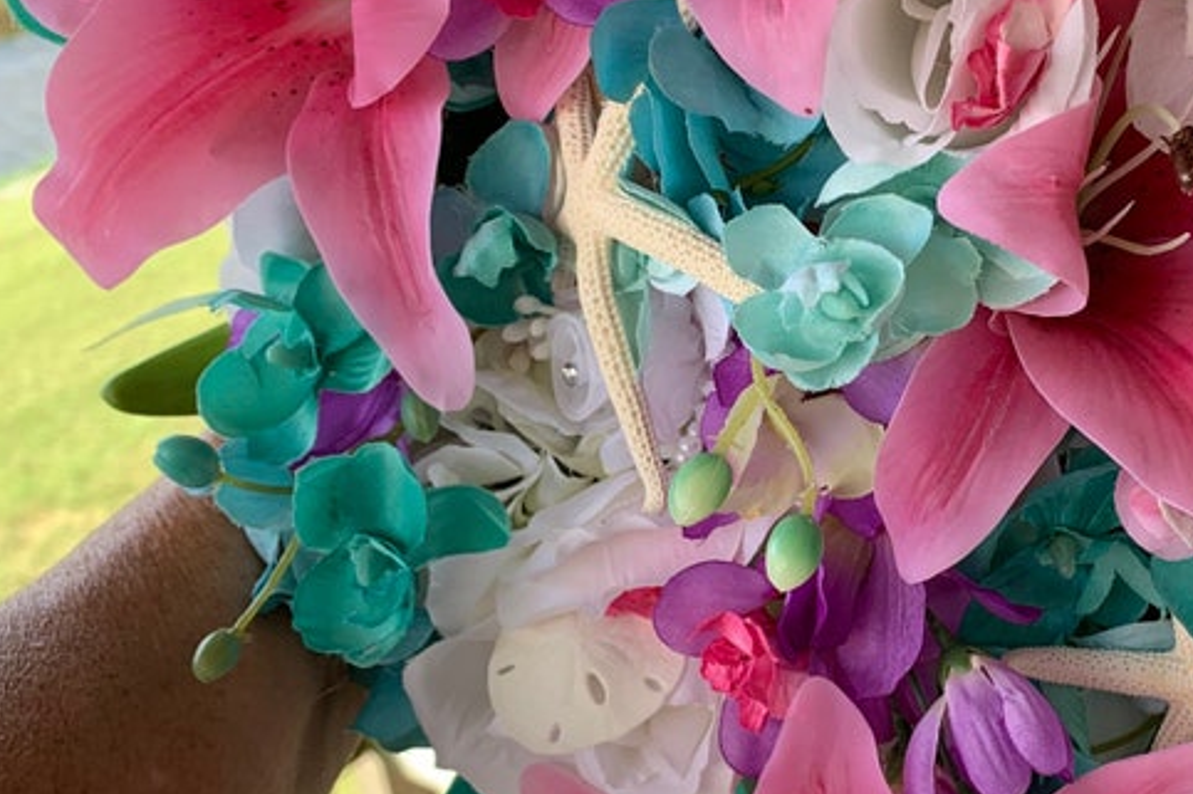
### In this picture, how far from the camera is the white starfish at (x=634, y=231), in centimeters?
It's 47.8 centimeters away.

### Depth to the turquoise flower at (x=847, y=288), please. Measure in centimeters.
Depth: 43.7 centimeters.

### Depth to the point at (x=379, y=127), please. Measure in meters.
Looks like 0.475 meters.

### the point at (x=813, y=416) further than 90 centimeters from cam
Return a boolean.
false

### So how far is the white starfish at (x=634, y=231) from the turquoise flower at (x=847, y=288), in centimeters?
Approximately 5.7 centimeters.

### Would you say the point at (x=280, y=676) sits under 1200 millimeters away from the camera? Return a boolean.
true

